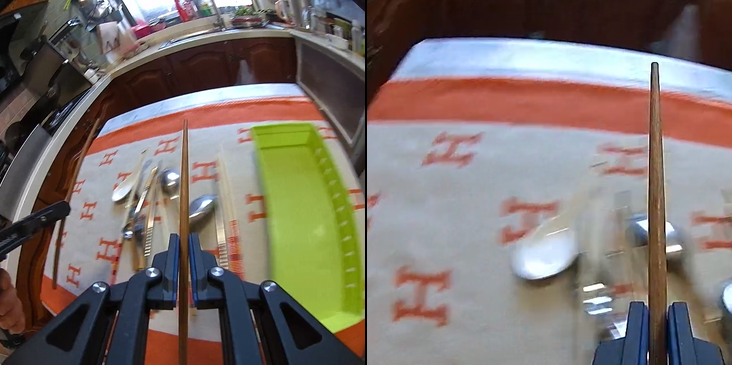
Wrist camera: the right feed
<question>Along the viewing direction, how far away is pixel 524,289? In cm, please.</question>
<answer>25.5 centimetres</answer>
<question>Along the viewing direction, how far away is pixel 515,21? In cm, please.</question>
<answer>92.0 centimetres</answer>
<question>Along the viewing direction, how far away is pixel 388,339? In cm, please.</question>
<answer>22.5 centimetres</answer>
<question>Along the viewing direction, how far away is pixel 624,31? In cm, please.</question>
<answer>95.7 centimetres</answer>
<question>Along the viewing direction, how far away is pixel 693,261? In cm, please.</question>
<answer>27.3 centimetres</answer>
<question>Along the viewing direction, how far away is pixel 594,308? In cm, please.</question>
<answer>24.7 centimetres</answer>
